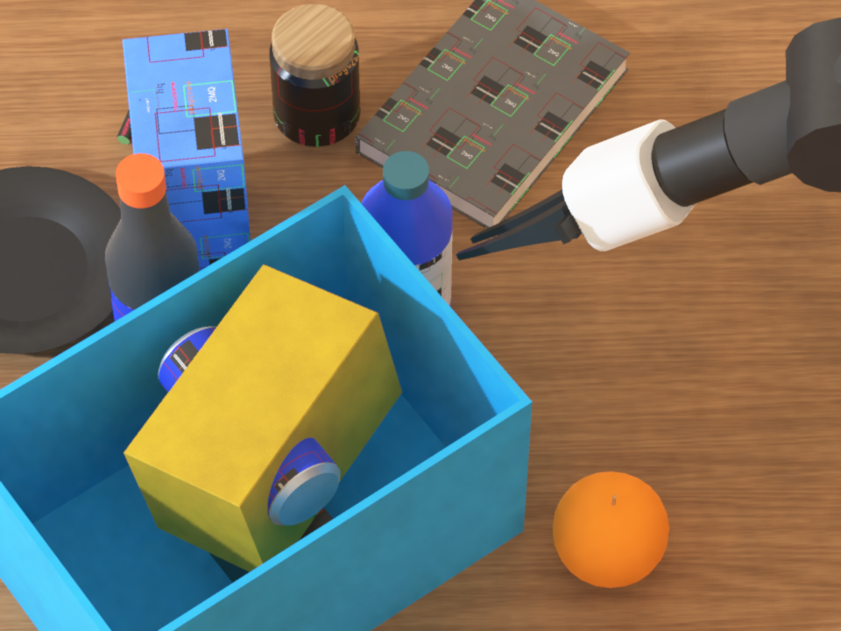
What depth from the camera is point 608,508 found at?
191.7 centimetres

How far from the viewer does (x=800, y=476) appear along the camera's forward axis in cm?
200.9

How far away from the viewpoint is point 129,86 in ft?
6.433

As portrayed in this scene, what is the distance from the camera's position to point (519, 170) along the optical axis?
2.116 meters

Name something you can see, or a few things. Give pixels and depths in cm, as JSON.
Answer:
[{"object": "jar", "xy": [314, 75], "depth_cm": 207.7}]

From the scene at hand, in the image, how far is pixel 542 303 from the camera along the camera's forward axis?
2082mm

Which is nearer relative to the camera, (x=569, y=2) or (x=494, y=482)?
(x=494, y=482)

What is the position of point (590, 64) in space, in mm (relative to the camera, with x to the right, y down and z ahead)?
(123, -182, 2165)

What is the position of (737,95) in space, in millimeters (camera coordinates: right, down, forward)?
(231, -160, 2177)

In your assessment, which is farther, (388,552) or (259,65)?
(259,65)

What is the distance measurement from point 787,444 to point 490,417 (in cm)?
23.5

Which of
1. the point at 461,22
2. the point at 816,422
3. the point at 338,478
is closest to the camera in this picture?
the point at 338,478

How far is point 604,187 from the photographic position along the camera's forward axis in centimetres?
186.3

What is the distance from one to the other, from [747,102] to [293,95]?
0.400 meters

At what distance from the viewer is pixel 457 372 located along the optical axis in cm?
191.7

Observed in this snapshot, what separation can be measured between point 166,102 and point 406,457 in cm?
28.8

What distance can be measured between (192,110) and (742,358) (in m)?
0.419

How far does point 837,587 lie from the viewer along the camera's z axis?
196.5 cm
